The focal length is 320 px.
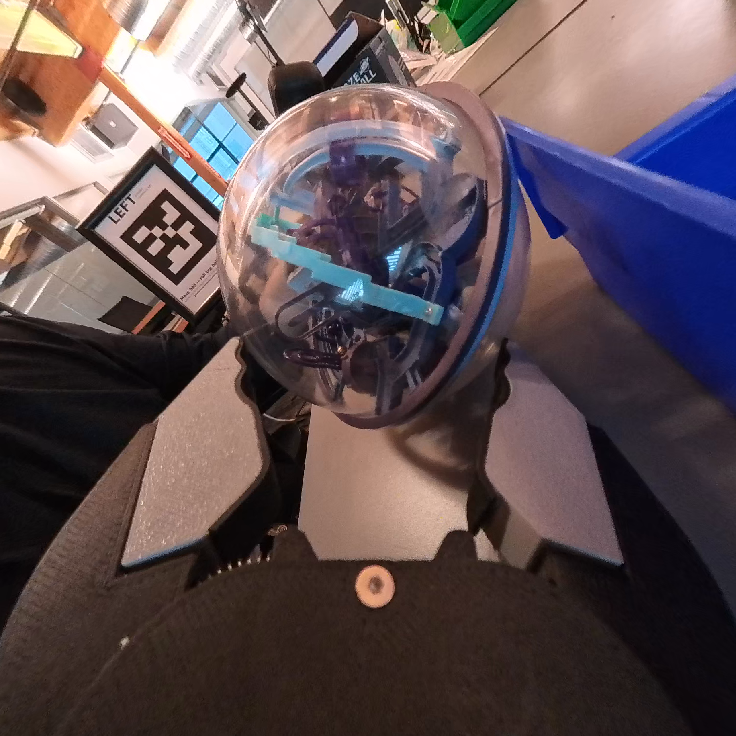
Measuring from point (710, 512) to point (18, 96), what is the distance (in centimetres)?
656.8

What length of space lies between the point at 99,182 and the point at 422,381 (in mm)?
6643

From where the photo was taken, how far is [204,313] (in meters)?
0.79

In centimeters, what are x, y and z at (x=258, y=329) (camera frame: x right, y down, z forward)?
(-4.3, -1.5, 12.8)

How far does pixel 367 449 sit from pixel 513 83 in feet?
1.87

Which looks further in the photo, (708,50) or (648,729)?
(708,50)

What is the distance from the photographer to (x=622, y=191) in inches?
2.58

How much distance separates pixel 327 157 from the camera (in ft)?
0.38

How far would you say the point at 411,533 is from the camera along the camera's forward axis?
0.529 feet

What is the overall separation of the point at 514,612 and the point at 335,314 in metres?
0.09

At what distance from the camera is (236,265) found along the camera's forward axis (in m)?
0.13

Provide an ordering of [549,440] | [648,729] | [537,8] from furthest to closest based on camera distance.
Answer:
1. [537,8]
2. [549,440]
3. [648,729]

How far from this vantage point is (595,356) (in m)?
0.15

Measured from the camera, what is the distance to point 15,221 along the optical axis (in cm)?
370.3

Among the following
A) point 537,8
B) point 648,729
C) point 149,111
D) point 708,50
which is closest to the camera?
point 648,729

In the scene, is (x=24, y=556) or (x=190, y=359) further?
(x=190, y=359)

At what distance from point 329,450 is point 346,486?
0.04 metres

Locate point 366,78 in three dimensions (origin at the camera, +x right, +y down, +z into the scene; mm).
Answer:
(-1, -424, 469)

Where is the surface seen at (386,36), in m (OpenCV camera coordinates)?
(0.031, -0.542, 0.523)

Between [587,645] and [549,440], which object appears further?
[549,440]

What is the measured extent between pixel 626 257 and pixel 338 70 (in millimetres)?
579

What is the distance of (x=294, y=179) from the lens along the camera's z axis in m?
0.12

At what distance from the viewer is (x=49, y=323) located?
0.43 m
